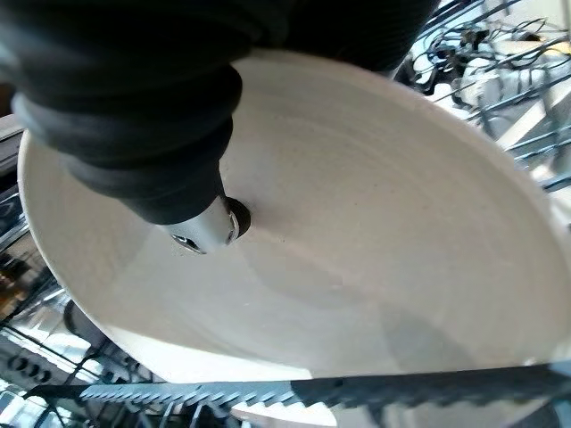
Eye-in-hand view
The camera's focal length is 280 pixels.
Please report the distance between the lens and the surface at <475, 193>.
Depth: 3.8 in.
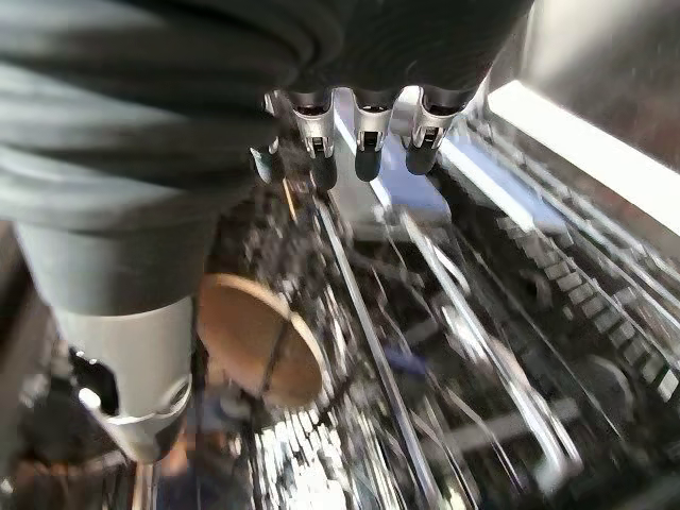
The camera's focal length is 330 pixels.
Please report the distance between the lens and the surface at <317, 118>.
Depth: 5.9 in.
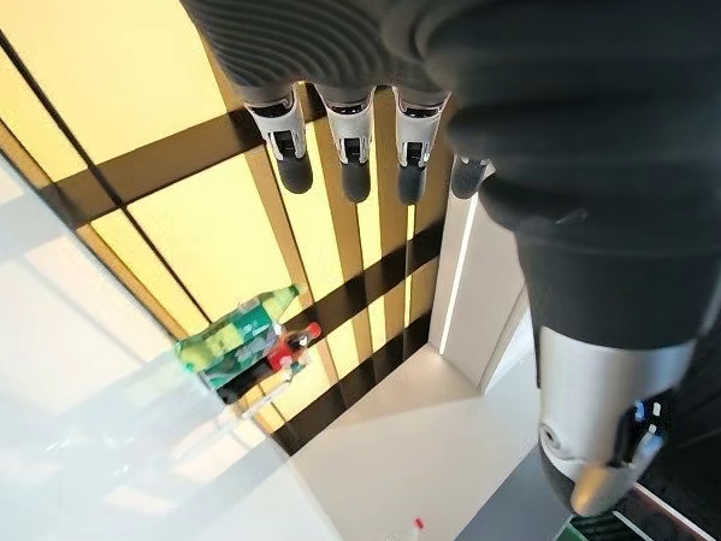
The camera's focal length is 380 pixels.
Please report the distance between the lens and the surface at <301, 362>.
Depth: 33.7 in.
